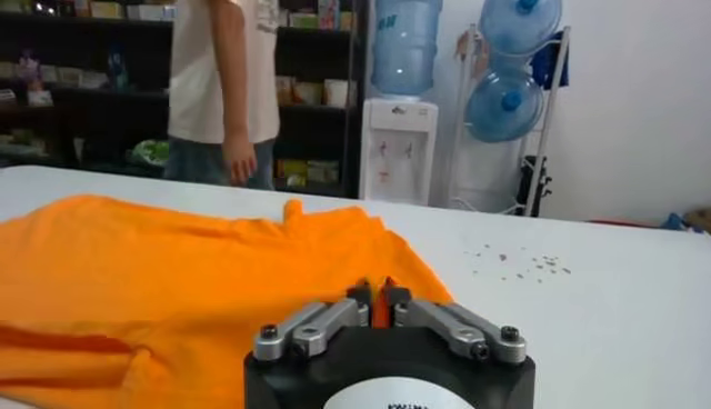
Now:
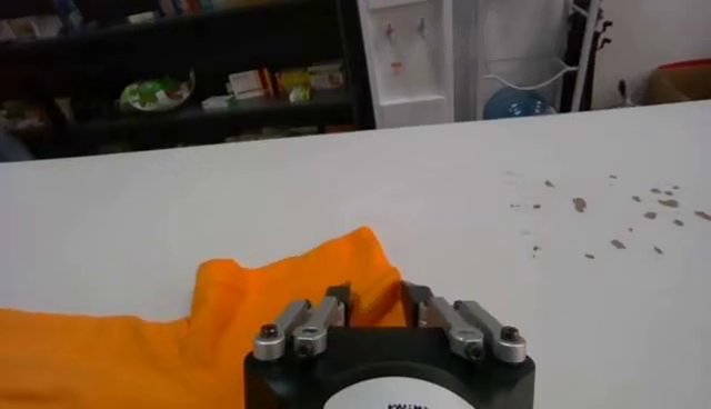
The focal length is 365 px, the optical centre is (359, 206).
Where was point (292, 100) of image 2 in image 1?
[289, 184]
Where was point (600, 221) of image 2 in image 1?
[513, 266]
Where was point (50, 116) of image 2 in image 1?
[63, 150]
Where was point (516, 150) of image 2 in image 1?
[470, 228]
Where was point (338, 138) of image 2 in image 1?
[353, 202]
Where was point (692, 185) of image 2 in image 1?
[565, 258]
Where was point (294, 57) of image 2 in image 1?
[298, 150]
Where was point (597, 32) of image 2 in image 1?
[541, 184]
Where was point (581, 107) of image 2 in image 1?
hidden
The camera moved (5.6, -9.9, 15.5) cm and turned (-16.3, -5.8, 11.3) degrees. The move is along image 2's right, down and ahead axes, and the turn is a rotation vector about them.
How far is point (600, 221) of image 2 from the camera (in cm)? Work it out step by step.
In image 1: (513, 266)
Lens distortion: small
Without the rotation = (513, 266) rotated by (16.3, 5.8, -11.3) degrees = (559, 125)
Shift in y = 125 - 221 = -96 px
Pixels from centre = 125 - 206 = -81 px
Depth = (focal length * move down - pixels from centre * move ahead) / shift = (365 * (-9.9) - (-81) * 15.5) / (-96) = (-3613.5 - (-1255.5)) / (-96) = -2358 / (-96) = 24.6 cm
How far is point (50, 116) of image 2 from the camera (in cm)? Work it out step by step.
In image 1: (63, 150)
Lens distortion: small
Without the rotation = (63, 150) rotated by (16.3, 5.8, -11.3) degrees = (89, 103)
Shift in x = 89 - 50 = 39 px
Pixels from centre = 89 - 359 = -270 px
Depth = (focal length * move right - pixels from centre * move ahead) / shift = (365 * 5.6 - (-270) * 15.5) / 39 = (2044 - (-4185)) / 39 = 6229 / 39 = 159.7 cm
